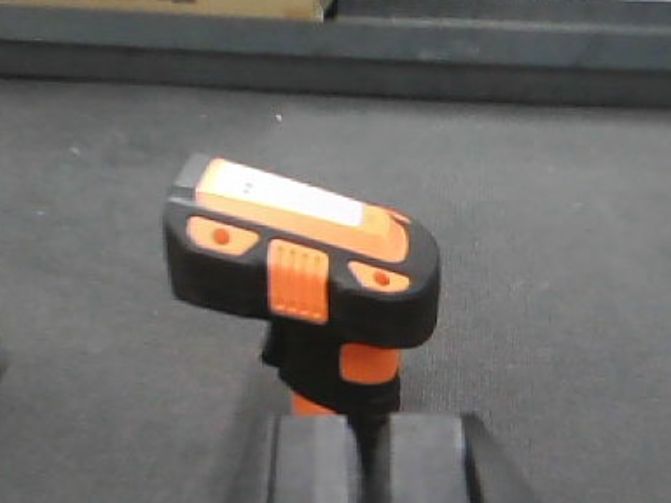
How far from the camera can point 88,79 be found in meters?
0.949

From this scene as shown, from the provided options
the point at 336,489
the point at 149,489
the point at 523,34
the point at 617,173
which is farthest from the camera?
the point at 523,34

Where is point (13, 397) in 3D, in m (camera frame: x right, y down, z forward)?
(-0.180, 0.082, 0.496)

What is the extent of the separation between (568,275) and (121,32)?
554 mm

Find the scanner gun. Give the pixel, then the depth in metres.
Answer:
(306, 271), 0.297 metres

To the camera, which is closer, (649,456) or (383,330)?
(383,330)

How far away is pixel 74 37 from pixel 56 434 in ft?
1.870

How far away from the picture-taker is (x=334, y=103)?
34.70 inches

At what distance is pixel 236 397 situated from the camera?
0.492 metres

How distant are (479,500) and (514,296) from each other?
48.8 centimetres

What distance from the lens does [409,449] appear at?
102mm

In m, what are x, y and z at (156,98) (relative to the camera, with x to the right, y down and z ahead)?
(-0.185, -0.159, 0.905)

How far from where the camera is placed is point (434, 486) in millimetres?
98

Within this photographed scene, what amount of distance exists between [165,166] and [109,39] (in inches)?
9.40

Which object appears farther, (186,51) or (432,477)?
(186,51)

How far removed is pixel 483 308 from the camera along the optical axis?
56.2 cm

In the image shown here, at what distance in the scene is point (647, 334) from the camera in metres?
0.532

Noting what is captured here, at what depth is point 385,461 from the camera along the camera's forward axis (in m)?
0.100
